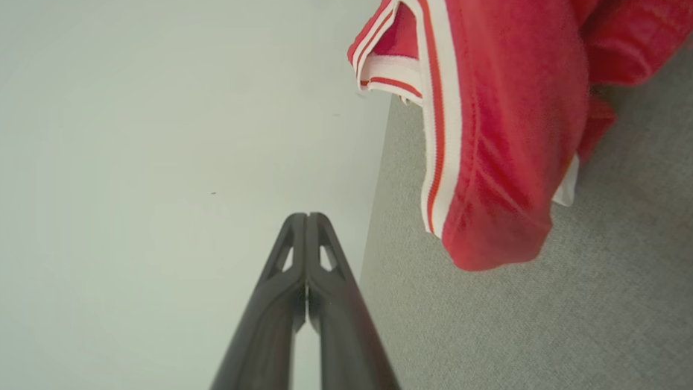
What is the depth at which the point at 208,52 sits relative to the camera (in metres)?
0.51

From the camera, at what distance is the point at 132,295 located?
0.68 meters

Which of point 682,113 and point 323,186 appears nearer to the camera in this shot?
point 682,113

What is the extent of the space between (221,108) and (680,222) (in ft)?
1.78

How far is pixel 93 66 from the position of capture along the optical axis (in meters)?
0.49

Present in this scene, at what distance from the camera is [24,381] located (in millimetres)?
681

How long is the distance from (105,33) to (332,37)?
1.049 ft

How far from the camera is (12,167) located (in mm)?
543

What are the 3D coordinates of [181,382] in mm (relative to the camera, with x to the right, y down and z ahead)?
(-343, 392, 741)

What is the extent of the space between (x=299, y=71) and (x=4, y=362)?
842mm

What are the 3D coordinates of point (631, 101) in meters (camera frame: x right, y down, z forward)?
(0.106, -0.035, 0.140)

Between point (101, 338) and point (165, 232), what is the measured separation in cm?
28.5

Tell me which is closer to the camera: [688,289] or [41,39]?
[688,289]

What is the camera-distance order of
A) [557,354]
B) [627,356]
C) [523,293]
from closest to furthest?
[627,356], [557,354], [523,293]

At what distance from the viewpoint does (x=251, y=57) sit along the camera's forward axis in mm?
518

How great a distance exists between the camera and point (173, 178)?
1.970ft

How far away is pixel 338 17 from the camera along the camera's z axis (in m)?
0.50

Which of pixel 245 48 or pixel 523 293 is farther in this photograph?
pixel 245 48

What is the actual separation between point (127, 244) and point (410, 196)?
1.799 ft

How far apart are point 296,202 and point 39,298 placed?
1.819 feet

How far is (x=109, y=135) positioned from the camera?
54.6cm

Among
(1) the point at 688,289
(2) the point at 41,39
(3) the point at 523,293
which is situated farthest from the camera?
(2) the point at 41,39

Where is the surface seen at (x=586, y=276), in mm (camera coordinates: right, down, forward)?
(101, 34, 160)
